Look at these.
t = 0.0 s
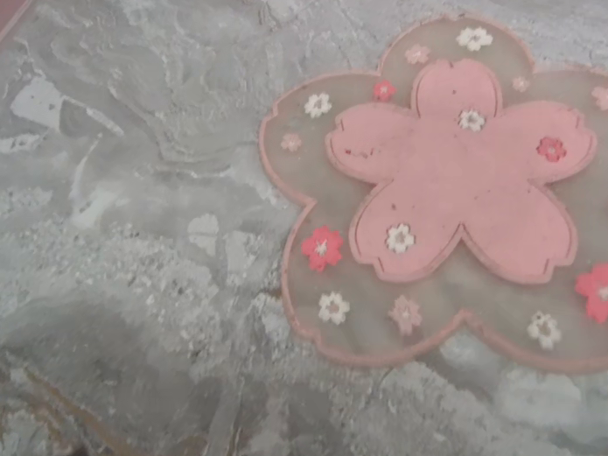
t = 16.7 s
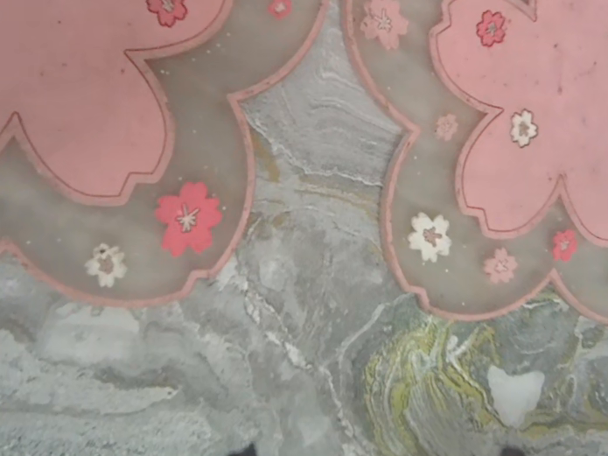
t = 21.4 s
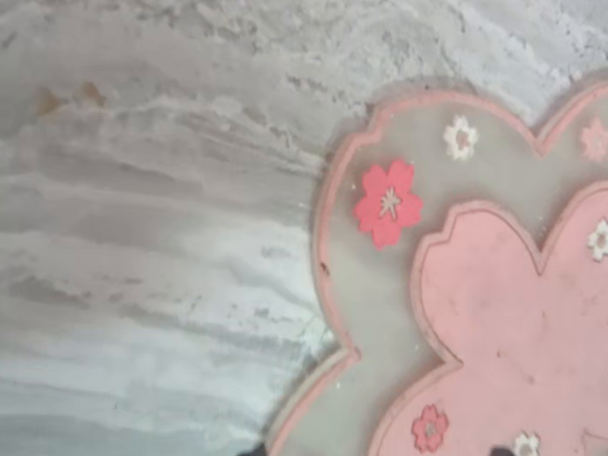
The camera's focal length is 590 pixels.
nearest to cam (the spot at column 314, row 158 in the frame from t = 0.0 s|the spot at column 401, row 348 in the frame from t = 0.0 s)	spot at column 401, row 348 in the frame from t = 0.0 s
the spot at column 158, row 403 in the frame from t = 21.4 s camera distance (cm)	12.9
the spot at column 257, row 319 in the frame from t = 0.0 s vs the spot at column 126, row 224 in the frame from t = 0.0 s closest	spot at column 257, row 319 in the frame from t = 0.0 s
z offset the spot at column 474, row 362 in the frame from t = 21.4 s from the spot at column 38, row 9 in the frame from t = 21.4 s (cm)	4.4
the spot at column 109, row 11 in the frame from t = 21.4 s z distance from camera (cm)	11.1
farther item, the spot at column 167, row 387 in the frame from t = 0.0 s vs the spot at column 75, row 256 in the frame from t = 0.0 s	spot at column 75, row 256 in the frame from t = 0.0 s
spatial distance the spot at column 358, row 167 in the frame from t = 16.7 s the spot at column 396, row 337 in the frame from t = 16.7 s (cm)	5.1
